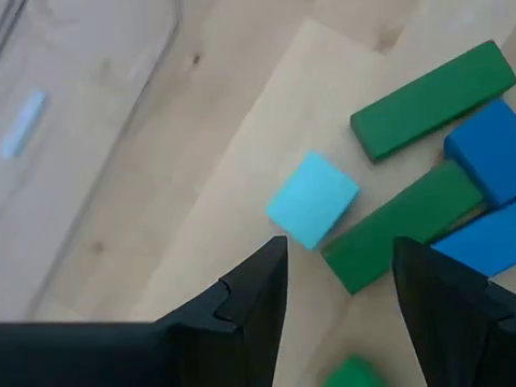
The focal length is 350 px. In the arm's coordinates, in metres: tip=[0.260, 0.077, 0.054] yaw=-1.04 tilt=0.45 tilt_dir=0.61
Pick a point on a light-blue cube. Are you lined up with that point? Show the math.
Light-blue cube: at (312, 199)
Where the gripper would land: (333, 250)
Error right in the image ≈ -0.010 m
Error up in the image ≈ 0.023 m
Image right, in the arm's axes = (cos(yaw), sin(yaw)) = (cos(-1.04), sin(-1.04)) = (0.506, -0.862)
Image up, in the arm's axes = (-sin(yaw), cos(yaw)) = (0.862, 0.506)
Move = error right × image right + error up × image up = -0.010 × (0.506, -0.862) + 0.023 × (0.862, 0.506) = (0.015, 0.020) m
New position = tip + move = (0.260, 0.077) + (0.015, 0.020) = (0.275, 0.097) m
Length of the move = √(0.015² + 0.020²) = 0.025 m
Lined up (within 0.02 m)? 0.025 ≥ 0.02, so no
